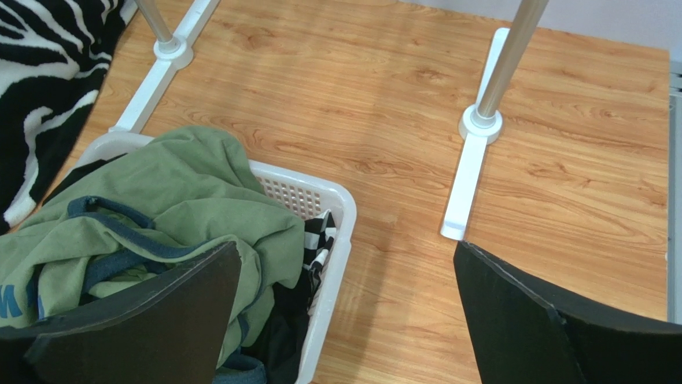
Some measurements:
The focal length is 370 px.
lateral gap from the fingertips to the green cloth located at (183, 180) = left: 172 millimetres
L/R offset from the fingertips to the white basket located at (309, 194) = left: 44 millimetres
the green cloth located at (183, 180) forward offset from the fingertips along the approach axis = 188 millimetres
